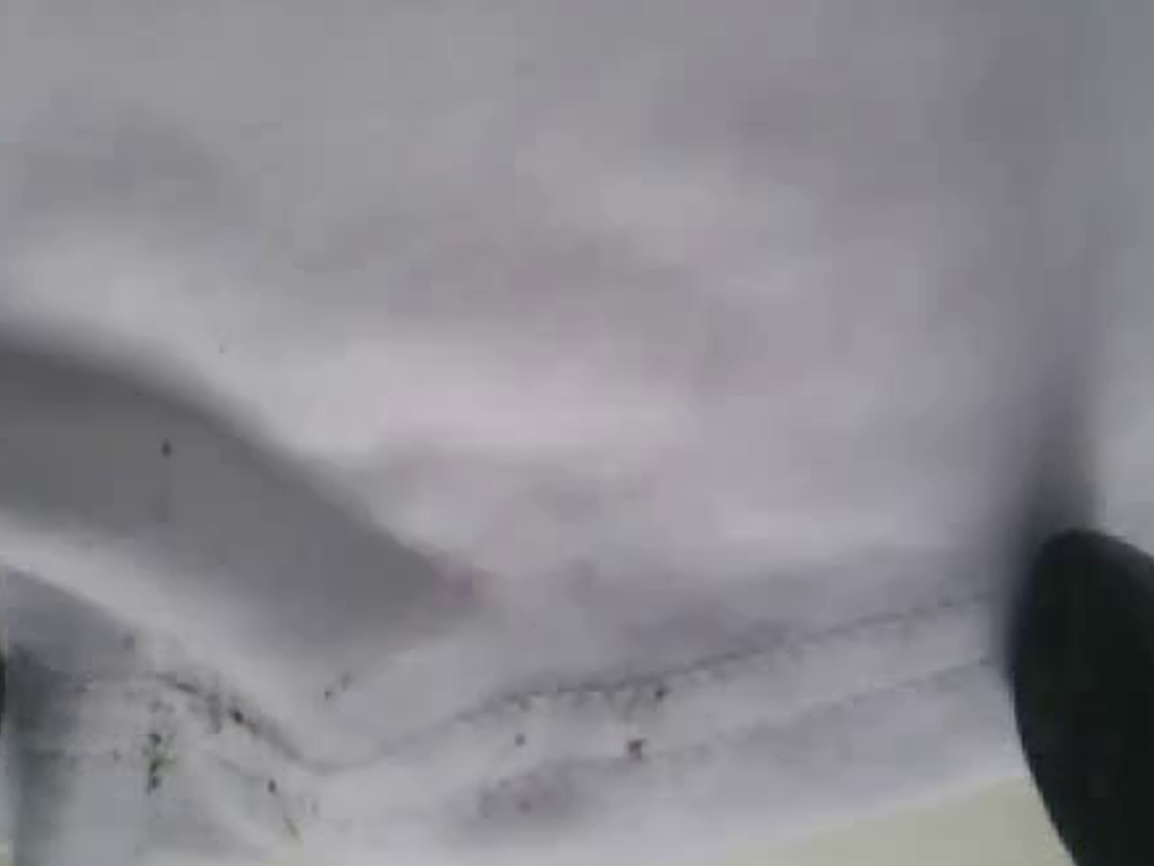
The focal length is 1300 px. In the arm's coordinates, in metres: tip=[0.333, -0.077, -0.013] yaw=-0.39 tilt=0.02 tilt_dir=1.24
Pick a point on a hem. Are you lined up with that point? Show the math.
Hem: pixel (592, 737)
Going straight down, the gripper lands at: (505, 582)
Error right in the picture ~ 0.009 m
Error up in the picture ~ -0.016 m
Picture right, in the arm's axes = (cos(yaw), sin(yaw)) = (cos(-0.39), sin(-0.39)) = (0.925, -0.380)
Picture up, in the arm's axes = (-sin(yaw), cos(yaw)) = (0.380, 0.925)
Move = error right * picture right + error up * picture up = 0.009 * (0.925, -0.380) + (-0.016) * (0.380, 0.925) = (0.002, -0.018) m
Goal = tip + move = (0.333, -0.077) + (0.002, -0.018) = (0.335, -0.095) m
Distance to move = sqrt(0.002**2 + (-0.018)**2) = 0.018 m
Lined up (within 0.02 m)? 0.018 < 0.02, so yes
